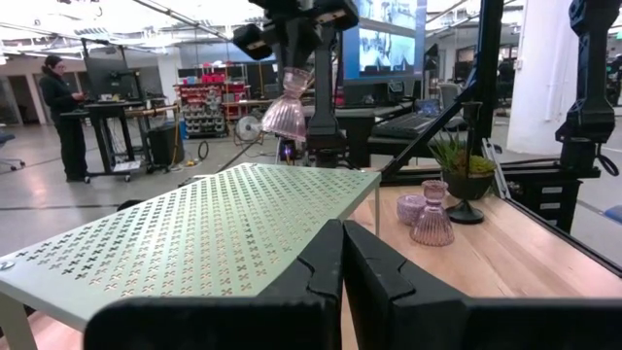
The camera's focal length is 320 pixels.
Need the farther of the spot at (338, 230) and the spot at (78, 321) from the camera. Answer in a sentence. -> From the camera's viewpoint, the farther of the spot at (338, 230) and the spot at (78, 321) is the spot at (78, 321).
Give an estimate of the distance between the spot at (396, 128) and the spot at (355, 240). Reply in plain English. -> Straight-line distance, the spot at (396, 128) to the spot at (355, 240): 96.5 cm.
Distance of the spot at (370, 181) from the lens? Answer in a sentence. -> The estimated depth of the spot at (370, 181) from the camera is 37.3 cm.
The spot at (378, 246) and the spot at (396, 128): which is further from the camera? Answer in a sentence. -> Seen from the camera, of the spot at (378, 246) and the spot at (396, 128) the further one is the spot at (396, 128).
